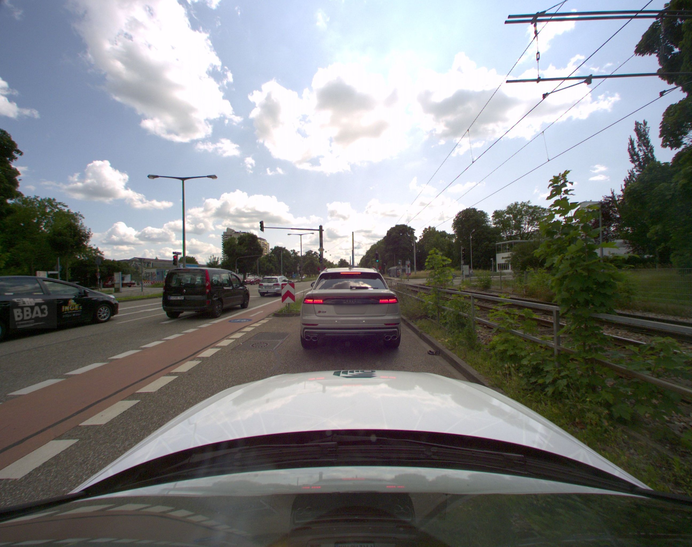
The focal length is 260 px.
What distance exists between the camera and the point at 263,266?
238 feet

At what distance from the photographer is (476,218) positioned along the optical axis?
67214 mm

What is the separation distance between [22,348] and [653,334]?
1379 centimetres

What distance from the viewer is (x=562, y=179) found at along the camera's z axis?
10.00 ft

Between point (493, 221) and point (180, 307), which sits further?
point (493, 221)

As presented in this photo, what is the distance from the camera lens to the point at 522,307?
3.55m

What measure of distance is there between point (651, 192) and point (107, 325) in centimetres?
2037

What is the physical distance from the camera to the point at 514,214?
226 feet

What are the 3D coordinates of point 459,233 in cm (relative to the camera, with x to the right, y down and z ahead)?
(3067, -1062, 7299)

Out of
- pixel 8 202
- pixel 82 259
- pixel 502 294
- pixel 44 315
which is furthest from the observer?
pixel 82 259

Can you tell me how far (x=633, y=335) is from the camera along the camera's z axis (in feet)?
18.7

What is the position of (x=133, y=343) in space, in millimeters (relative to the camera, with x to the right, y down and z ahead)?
(-4968, 1615, 5916)

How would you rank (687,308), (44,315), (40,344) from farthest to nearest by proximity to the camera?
(687,308) > (44,315) > (40,344)

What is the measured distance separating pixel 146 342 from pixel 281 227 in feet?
57.4

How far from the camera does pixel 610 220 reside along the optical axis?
21.7m

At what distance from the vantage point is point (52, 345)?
5.73m

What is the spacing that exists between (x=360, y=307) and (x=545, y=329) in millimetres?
5211

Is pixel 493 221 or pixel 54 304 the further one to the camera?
pixel 493 221

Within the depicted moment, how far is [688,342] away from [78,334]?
46.2 ft

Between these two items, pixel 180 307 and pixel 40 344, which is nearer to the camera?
pixel 40 344

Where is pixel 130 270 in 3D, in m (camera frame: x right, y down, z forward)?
(-50.11, -0.33, 58.94)

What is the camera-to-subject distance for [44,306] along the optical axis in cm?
680

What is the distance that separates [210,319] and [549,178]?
9.67 metres
